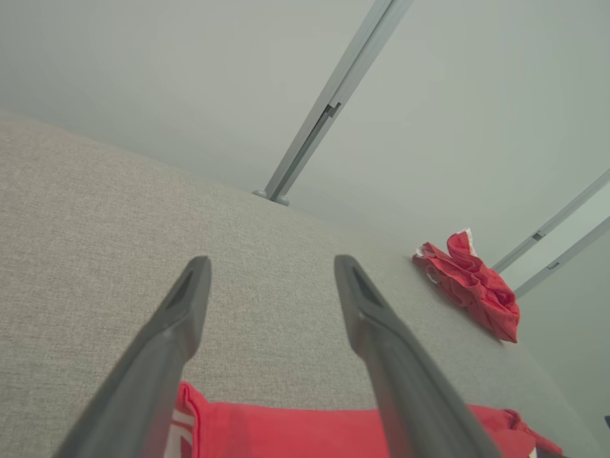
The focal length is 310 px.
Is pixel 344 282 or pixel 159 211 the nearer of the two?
pixel 344 282

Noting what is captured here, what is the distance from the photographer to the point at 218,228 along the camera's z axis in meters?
0.333

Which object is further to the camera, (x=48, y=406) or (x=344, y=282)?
(x=48, y=406)

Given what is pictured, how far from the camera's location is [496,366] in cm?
45.7

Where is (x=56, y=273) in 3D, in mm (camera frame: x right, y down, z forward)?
(-167, 30, 196)

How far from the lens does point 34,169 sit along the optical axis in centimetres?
25.7

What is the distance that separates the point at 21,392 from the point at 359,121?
2.412ft

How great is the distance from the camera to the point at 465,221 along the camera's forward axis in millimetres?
1077

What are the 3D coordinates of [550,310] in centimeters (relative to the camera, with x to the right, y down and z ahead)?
(86.7, 28.7, 116.6)

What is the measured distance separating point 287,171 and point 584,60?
0.756 meters

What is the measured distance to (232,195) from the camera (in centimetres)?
42.2

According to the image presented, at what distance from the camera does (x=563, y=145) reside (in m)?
0.947

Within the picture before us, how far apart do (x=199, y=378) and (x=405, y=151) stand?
30.33 inches

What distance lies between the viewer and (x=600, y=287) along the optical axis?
107.2cm

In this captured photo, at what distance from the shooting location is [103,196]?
10.94 inches

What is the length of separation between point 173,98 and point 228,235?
40.4 centimetres

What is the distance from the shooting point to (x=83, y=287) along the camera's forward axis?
19.9cm

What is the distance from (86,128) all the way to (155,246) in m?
0.477

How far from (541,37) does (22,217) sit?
967 mm

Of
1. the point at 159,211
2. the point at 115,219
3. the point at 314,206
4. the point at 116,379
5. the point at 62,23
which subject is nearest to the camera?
the point at 116,379

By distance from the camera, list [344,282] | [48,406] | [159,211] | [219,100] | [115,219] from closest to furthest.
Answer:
[344,282], [48,406], [115,219], [159,211], [219,100]

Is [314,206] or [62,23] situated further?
[314,206]

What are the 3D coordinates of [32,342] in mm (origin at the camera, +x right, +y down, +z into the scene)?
(-152, 64, 160)
